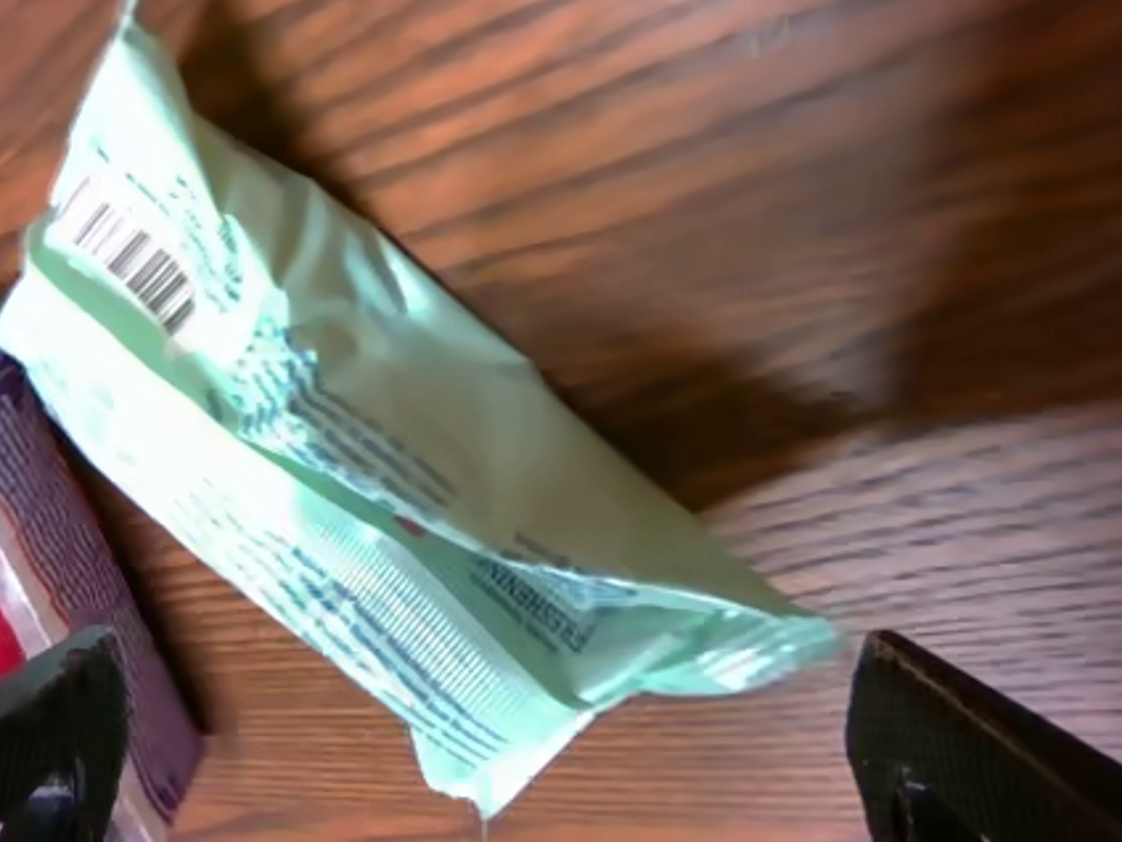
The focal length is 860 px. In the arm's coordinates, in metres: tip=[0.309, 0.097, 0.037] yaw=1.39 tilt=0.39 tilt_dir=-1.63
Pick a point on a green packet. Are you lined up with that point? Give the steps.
Green packet: pixel (284, 390)
Going straight down, the gripper lands at: (538, 573)
Offset right in the picture ≈ -0.034 m
Offset up in the picture ≈ 0.020 m
Picture right, in the arm's axes = (cos(yaw), sin(yaw)) = (cos(1.39), sin(1.39)) = (0.180, 0.984)
Picture up, in the arm's axes = (-sin(yaw), cos(yaw)) = (-0.984, 0.180)
Move = offset right × picture right + offset up × picture up = -0.034 × (0.180, 0.984) + 0.020 × (-0.984, 0.180) = (-0.026, -0.030) m
New position = tip + move = (0.309, 0.097) + (-0.026, -0.030) = (0.283, 0.067) m
Length of the move = √((-0.026)² + (-0.030)²) = 0.040 m
Lined up (within 0.02 m)? 0.040 ≥ 0.02, so no
